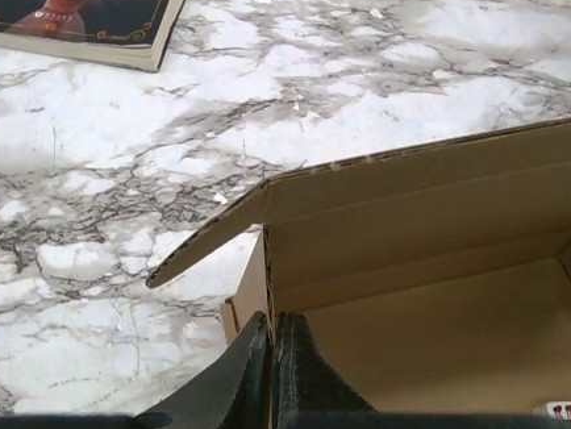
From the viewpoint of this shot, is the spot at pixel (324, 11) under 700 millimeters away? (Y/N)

Y

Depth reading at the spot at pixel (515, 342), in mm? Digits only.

262

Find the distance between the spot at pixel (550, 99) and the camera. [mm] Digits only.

368

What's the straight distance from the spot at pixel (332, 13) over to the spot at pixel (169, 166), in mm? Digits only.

182

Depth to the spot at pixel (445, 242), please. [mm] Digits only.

226

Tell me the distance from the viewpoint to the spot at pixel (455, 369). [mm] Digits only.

253

